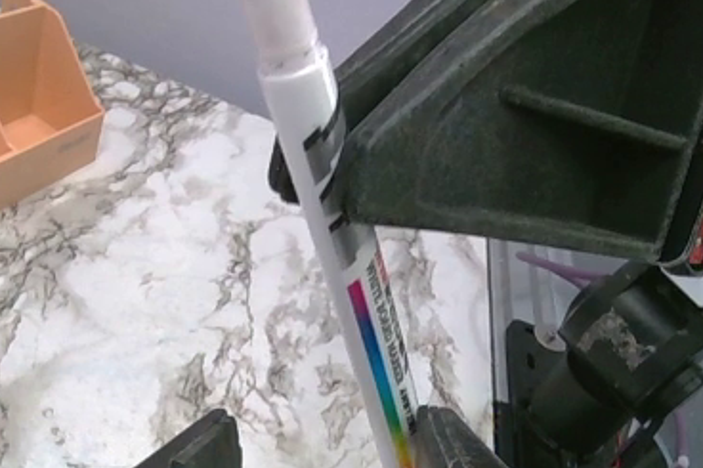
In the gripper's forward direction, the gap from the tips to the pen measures 0.008 metres.
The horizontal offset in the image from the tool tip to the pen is 0.001 metres to the left.
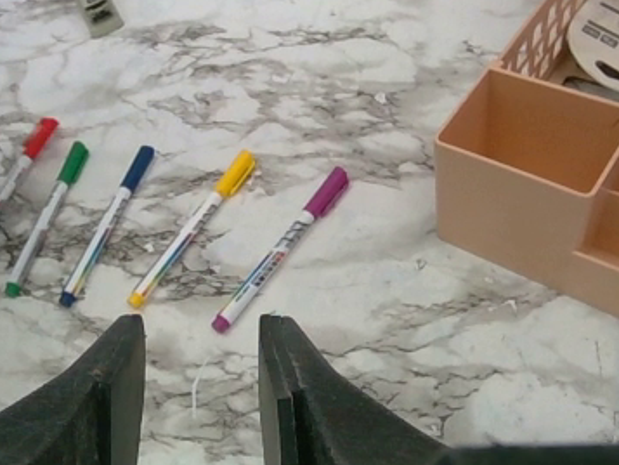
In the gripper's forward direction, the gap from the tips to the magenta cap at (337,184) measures 0.244 metres.
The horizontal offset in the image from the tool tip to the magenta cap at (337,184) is 0.081 metres to the right.
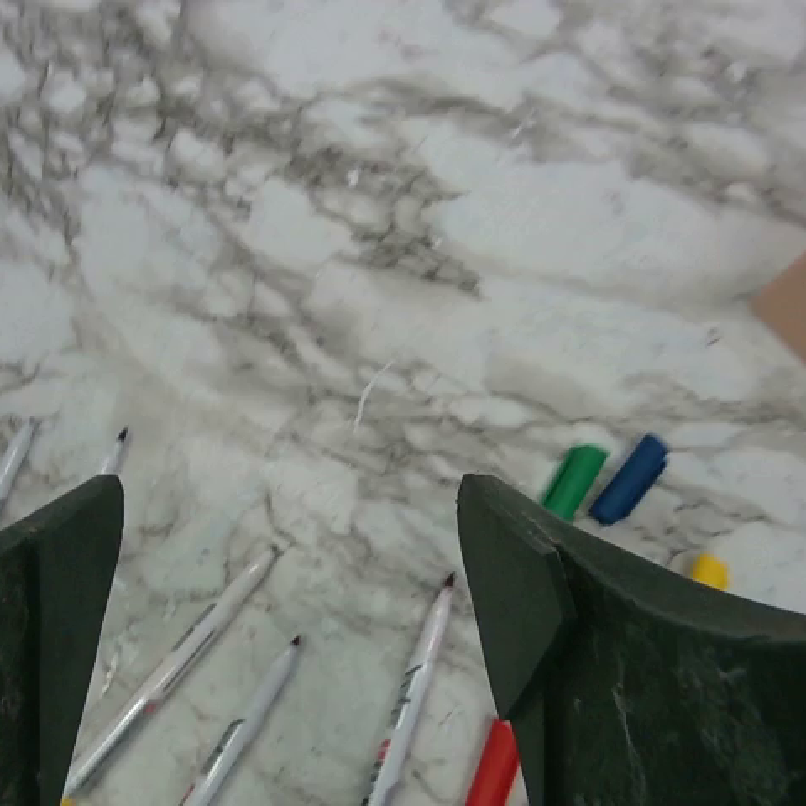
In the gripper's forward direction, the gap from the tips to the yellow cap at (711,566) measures 0.031 metres.
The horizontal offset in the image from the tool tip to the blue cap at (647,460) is 0.142 metres to the right.
